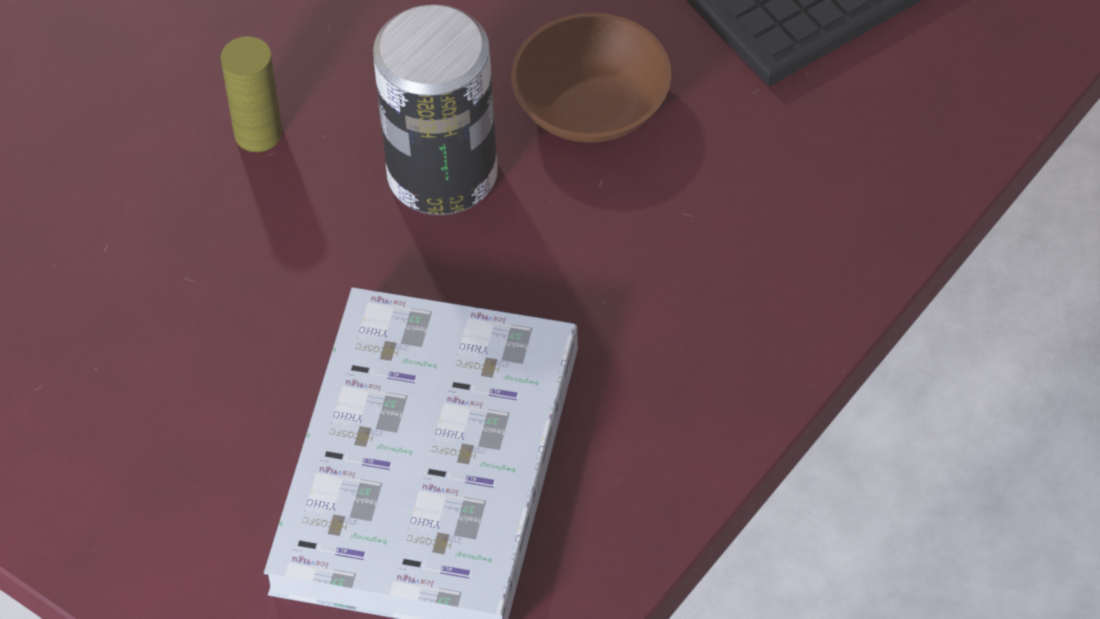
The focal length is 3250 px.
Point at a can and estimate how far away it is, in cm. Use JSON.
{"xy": [436, 108], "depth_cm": 184.3}
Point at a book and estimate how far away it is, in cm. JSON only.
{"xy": [423, 460], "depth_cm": 180.3}
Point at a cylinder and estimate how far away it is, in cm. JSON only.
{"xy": [251, 93], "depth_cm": 191.6}
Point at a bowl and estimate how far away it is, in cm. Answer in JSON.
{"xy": [591, 76], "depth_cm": 198.3}
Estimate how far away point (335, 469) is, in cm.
180.2
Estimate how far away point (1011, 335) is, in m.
2.774
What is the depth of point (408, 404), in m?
1.825
